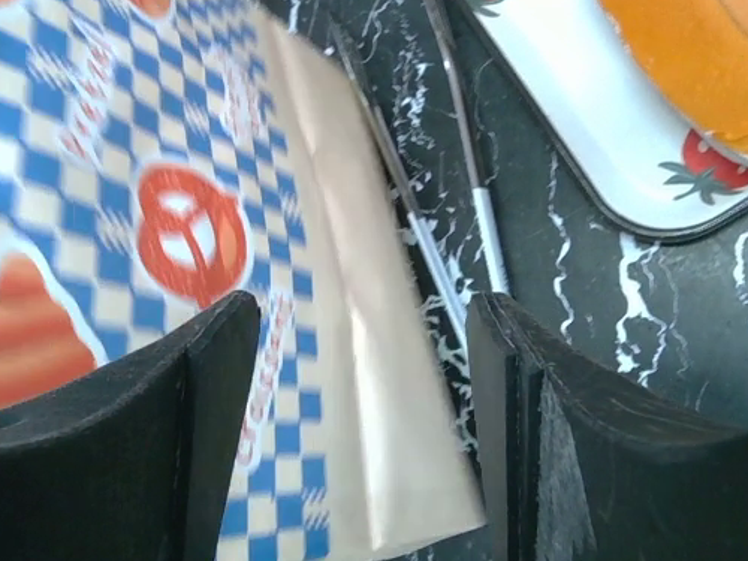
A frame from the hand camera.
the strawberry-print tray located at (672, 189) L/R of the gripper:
Right.
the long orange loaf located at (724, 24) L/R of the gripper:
Right.
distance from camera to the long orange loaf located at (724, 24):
11.0 inches.
